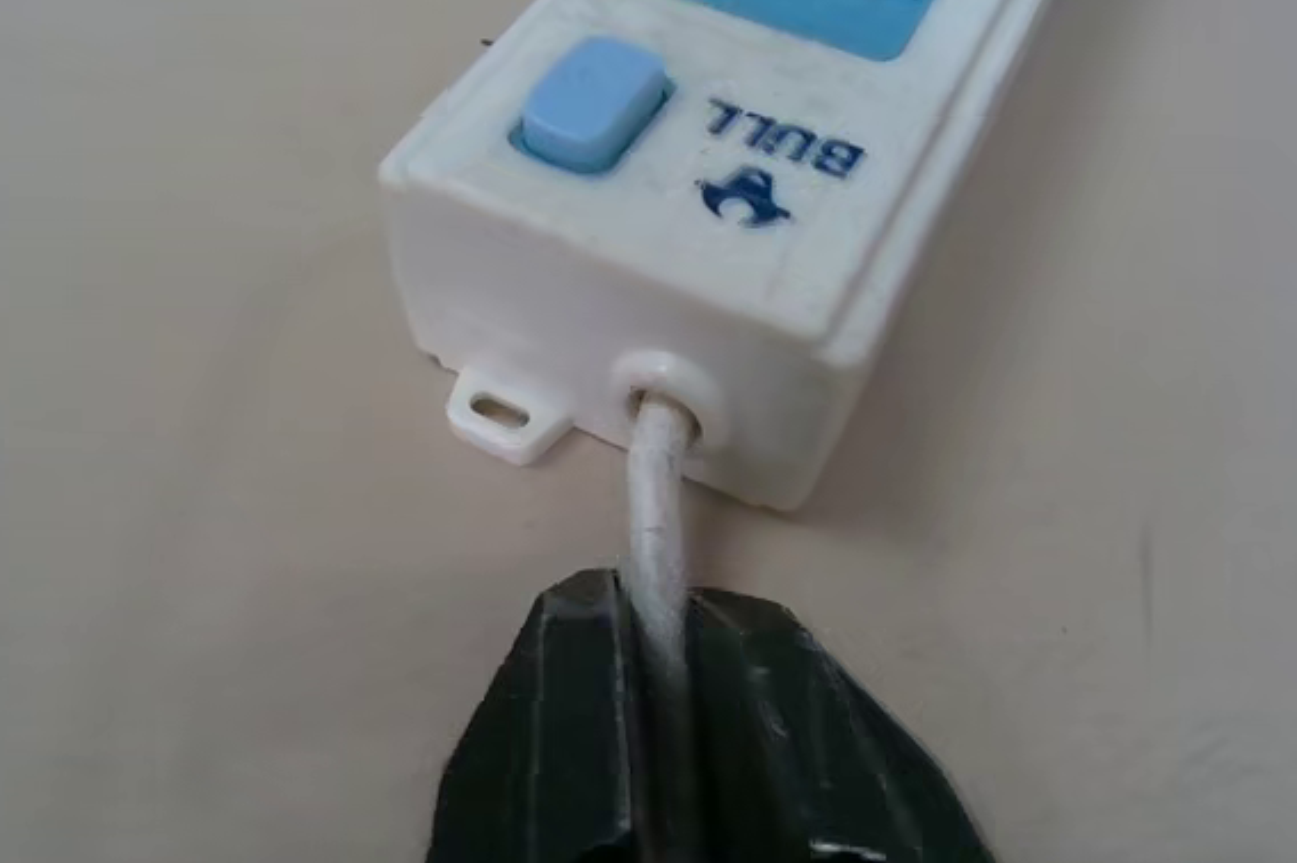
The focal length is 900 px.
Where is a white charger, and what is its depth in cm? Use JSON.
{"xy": [677, 192], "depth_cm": 10.7}
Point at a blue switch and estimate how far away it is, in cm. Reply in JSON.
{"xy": [601, 94], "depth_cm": 11.0}
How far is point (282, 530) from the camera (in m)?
0.12
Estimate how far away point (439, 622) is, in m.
0.12
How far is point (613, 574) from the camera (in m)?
0.09
